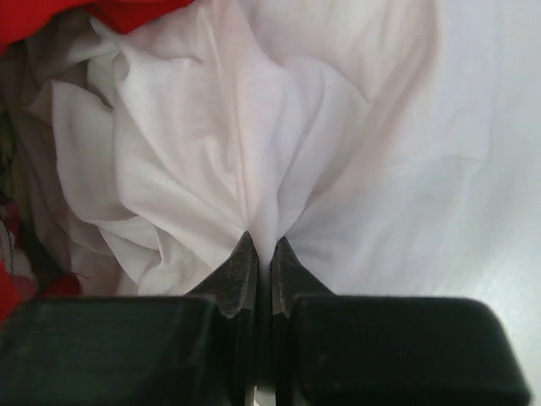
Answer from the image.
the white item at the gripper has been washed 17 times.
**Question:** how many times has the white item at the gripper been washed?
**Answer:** 17 times

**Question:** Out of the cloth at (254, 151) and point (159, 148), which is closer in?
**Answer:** cloth at (254, 151)

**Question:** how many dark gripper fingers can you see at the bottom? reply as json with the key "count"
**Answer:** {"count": 2}

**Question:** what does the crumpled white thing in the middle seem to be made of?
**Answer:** thin fabric

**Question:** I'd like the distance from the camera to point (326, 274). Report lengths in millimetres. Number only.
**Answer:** 150

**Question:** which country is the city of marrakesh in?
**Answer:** morocco

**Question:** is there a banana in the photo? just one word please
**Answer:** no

